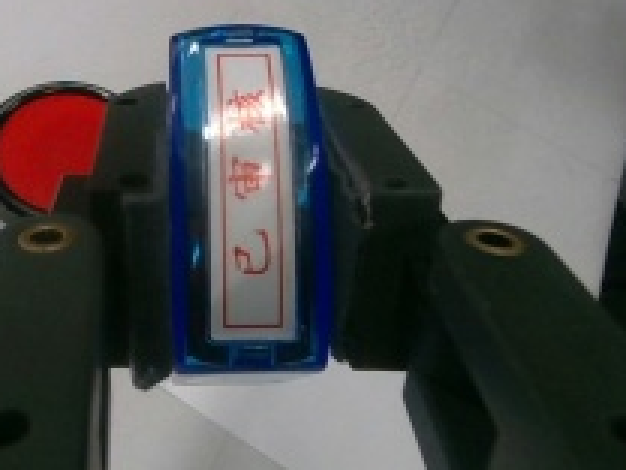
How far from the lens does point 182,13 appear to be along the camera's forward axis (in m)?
0.304

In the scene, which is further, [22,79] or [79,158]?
[22,79]

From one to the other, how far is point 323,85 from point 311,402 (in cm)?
15.0

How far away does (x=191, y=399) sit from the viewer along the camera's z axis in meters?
0.216

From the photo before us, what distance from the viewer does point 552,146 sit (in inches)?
13.33

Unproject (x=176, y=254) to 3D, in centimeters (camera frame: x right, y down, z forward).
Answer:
(-2.0, 0.3, 9.4)

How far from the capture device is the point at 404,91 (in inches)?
12.80

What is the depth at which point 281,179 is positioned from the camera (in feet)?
0.324

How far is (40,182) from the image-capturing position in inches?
8.77

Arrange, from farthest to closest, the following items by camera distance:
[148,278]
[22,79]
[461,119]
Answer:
[461,119]
[22,79]
[148,278]

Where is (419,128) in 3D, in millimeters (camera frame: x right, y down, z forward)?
(48, -50, 316)

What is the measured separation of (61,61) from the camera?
266mm

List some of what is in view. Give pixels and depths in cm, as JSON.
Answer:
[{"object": "small blue stamp", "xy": [248, 206], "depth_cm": 9.7}]

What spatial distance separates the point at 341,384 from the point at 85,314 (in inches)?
7.15

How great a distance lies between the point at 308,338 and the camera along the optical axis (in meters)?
0.101

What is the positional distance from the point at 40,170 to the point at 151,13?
11.1 cm

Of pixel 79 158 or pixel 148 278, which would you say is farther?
pixel 79 158

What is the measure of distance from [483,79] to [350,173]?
10.78 inches
